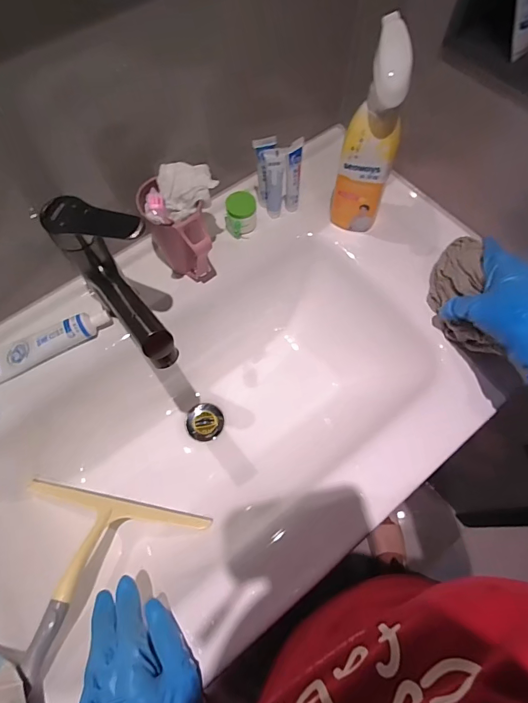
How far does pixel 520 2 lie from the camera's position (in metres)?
0.396

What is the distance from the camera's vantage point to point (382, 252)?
57.8cm

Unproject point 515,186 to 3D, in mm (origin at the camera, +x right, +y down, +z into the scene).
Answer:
(332, -218, 530)

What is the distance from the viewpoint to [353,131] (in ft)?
1.541

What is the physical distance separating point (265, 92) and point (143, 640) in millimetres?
700

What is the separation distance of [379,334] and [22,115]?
52.1 centimetres

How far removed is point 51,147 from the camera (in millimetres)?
497

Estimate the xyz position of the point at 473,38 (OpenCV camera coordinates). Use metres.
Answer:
(0.234, -0.351, 0.449)

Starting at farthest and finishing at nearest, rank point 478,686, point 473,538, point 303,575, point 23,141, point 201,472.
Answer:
point 473,538 → point 201,472 → point 23,141 → point 303,575 → point 478,686

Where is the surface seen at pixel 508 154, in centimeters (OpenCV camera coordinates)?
(31.3, -25.2, 51.4)

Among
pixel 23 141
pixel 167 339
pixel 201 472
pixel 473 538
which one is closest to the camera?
pixel 167 339

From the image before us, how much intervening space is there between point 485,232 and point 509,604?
20.82 inches

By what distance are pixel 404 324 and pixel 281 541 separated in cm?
32.0

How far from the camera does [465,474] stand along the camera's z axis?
4.040 feet

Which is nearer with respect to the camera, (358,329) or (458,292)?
(458,292)

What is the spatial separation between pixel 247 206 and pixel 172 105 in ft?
0.597

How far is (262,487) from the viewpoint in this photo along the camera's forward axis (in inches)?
21.35

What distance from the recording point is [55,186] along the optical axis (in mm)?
514

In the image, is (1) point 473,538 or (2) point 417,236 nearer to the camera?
(2) point 417,236

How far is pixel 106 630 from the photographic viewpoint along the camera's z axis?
1.228 feet

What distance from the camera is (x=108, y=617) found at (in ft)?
1.268

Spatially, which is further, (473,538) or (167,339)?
(473,538)

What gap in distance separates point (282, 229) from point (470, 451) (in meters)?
0.976
